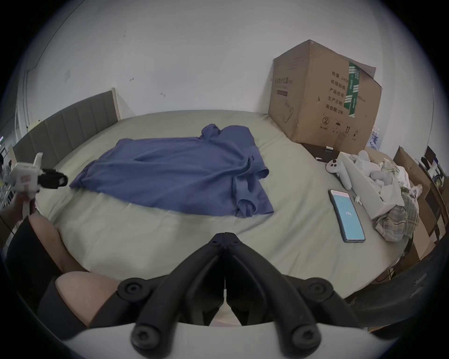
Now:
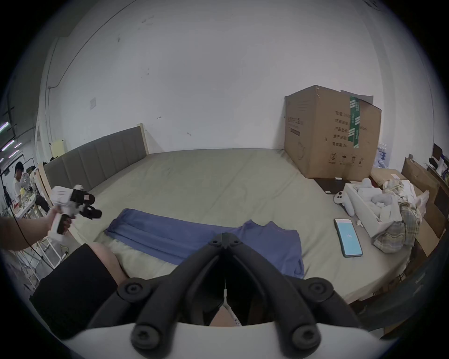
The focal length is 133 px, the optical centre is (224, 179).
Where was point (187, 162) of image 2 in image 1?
[156, 122]
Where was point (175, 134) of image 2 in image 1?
[148, 95]
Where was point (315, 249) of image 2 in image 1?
[308, 227]
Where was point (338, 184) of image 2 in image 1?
[328, 154]
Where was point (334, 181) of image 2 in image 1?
[325, 150]
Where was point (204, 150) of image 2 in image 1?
[178, 112]
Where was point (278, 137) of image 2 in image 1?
[262, 101]
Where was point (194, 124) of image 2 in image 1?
[169, 84]
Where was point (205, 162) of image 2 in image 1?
[176, 121]
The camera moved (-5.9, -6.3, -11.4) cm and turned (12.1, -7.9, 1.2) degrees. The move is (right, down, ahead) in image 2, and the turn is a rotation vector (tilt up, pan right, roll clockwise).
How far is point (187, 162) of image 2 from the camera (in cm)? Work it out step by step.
Match in image 1: (156, 122)
Lens distortion: too large to triangulate
Depth by eye ≈ 98.3 cm
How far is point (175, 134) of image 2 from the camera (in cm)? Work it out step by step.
Match in image 1: (148, 95)
Lens distortion: too large to triangulate
Depth by eye ≈ 130.1 cm
